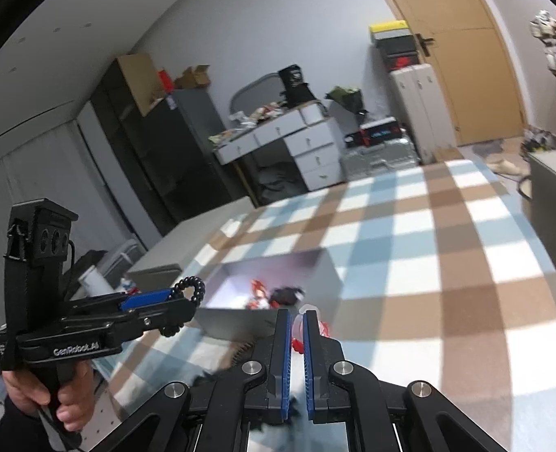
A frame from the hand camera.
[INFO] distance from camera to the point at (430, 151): 138cm
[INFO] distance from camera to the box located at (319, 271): 26cm
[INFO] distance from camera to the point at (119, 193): 278cm
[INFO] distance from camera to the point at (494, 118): 140cm
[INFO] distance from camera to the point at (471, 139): 160cm
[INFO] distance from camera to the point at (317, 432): 15cm
